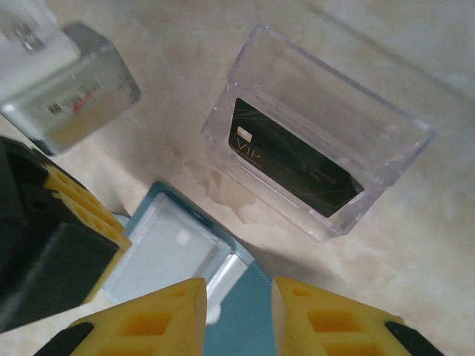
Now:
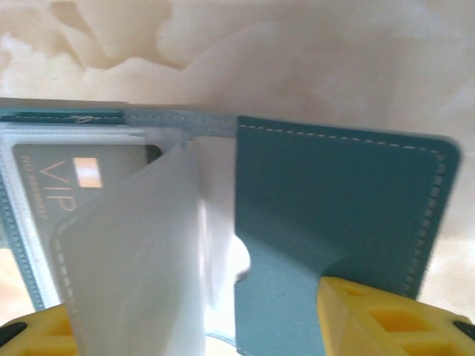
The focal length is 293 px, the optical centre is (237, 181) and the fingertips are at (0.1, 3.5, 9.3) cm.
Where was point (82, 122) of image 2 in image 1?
[195, 216]
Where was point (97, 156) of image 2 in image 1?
[192, 235]
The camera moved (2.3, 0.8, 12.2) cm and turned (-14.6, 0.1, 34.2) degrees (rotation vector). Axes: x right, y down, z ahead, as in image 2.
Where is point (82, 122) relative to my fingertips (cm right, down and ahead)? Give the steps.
In image 1: (195, 216)
Lens distortion: small
With the camera's turn undone = (195, 216) rotated by (14.6, -0.1, -34.2) degrees = (200, 163)
Shift in x = 200 - 82 = 118 px
Pixels from centre = 200 - 237 = -37 px
Depth = (focal length * move right - pixels from centre * move ahead) / shift = (293 * 2.3 - (-37) * 12.2) / 118 = (673.9 - (-451.4)) / 118 = 1125.3 / 118 = 9.5 cm
Right of the camera = (x - centre x) * depth / focal length = (82 - 237) * 9.5 / 293 = -5.0 cm
Down from the camera = (y - centre y) * depth / focal length = (122 - 181) * 9.5 / 293 = -1.9 cm
Offset = (right, down, depth) - fingertips = (-5.0, -1.9, 9.5) - (0.1, 3.5, 9.3) = (-5.1, -5.4, 0.2) cm
Between the fingers? no
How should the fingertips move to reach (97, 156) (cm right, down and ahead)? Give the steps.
In image 1: (192, 235)
Lens distortion: small
With the camera's turn undone = (192, 235) rotated by (14.6, -0.1, -34.2) degrees = (208, 180)
Shift in x = 208 - 97 = 111 px
Pixels from centre = 208 - 237 = -29 px
Depth = (focal length * move right - pixels from centre * move ahead) / shift = (293 * 2.3 - (-29) * 12.2) / 111 = (673.9 - (-353.8)) / 111 = 1027.7 / 111 = 9.3 cm
Right of the camera = (x - centre x) * depth / focal length = (97 - 237) * 9.3 / 293 = -4.4 cm
Down from the camera = (y - centre y) * depth / focal length = (156 - 181) * 9.3 / 293 = -0.8 cm
Offset = (right, down, depth) - fingertips = (-4.4, -0.8, 9.3) - (0.1, 3.5, 9.3) = (-4.5, -4.3, 0.0) cm
Between the fingers? no
